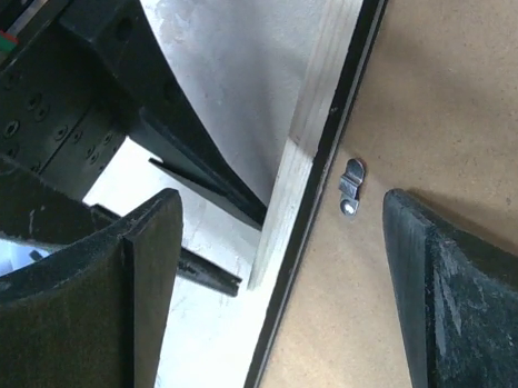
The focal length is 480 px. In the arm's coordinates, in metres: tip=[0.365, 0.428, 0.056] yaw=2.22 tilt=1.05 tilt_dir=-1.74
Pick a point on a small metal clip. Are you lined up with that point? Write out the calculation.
Small metal clip: at (352, 179)
Where the gripper would land, going straight down: (355, 179)
Error right in the picture ≈ -0.002 m
Error up in the picture ≈ -0.001 m
Picture right, in the arm's axes = (cos(yaw), sin(yaw)) = (cos(2.22), sin(2.22)) = (-0.605, 0.797)
Picture up, in the arm's axes = (-sin(yaw), cos(yaw)) = (-0.797, -0.605)
Move = error right × picture right + error up × picture up = -0.002 × (-0.605, 0.797) + (-0.001) × (-0.797, -0.605) = (0.002, -0.001) m
Target = tip + move = (0.365, 0.428) + (0.002, -0.001) = (0.367, 0.427) m
Length of the move = √(0.002² + (-0.001)²) = 0.002 m
Lined up (within 0.02 m)? 0.002 < 0.02, so yes
